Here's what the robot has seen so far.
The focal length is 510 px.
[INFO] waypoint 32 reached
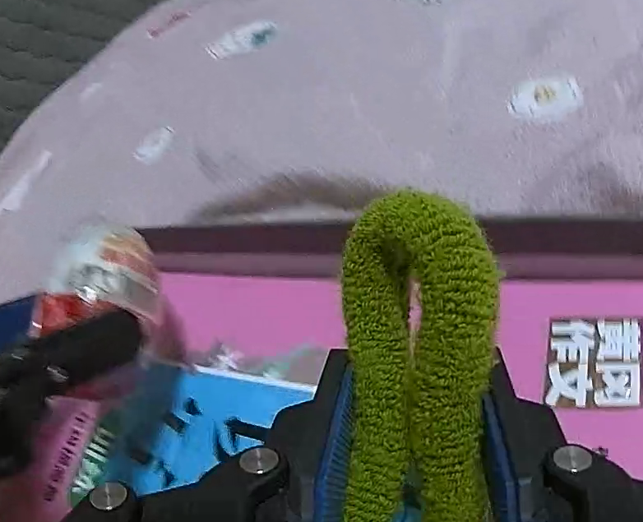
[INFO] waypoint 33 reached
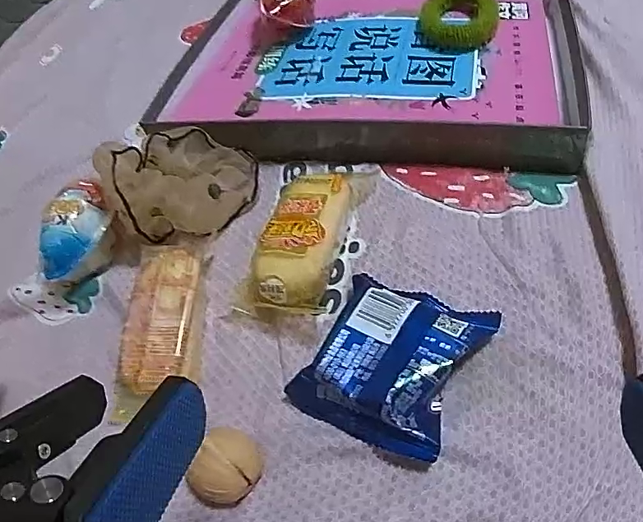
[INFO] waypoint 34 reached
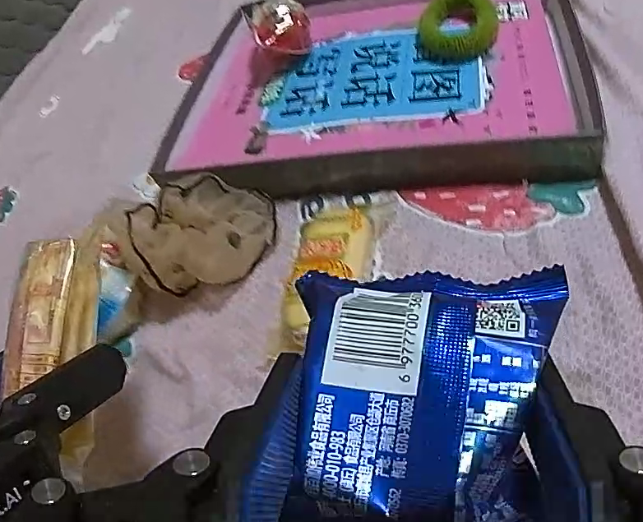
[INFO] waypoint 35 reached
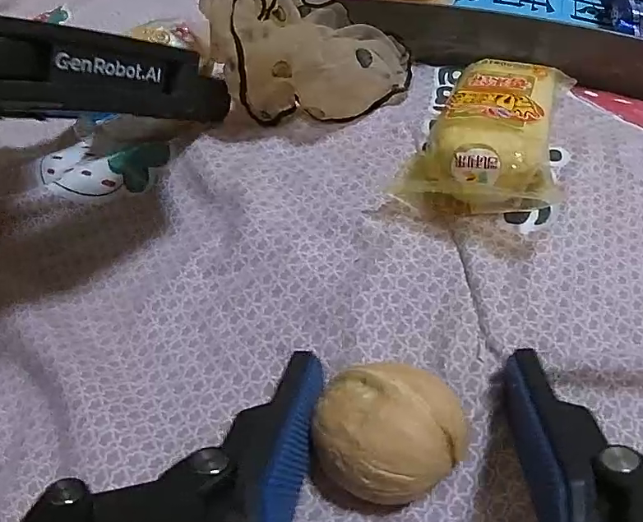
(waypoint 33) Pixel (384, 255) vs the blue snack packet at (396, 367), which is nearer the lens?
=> Looks like the blue snack packet at (396, 367).
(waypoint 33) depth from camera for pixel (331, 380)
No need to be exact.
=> Estimated at 20 cm.
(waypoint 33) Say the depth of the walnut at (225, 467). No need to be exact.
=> Looks like 19 cm.
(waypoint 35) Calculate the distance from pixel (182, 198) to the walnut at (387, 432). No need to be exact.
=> About 13 cm apart.
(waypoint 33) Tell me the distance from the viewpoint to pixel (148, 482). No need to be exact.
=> Around 9 cm.
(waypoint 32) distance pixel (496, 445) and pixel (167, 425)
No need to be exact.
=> Roughly 16 cm in a straight line.
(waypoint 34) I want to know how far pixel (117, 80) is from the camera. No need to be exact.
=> Around 50 cm.
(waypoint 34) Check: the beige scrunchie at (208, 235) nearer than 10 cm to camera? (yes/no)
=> No
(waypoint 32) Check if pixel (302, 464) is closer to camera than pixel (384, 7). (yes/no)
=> Yes
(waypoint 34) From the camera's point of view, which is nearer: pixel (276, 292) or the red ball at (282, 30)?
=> It looks like pixel (276, 292) is nearer.
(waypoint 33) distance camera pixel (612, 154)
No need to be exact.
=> Its depth is about 26 cm.
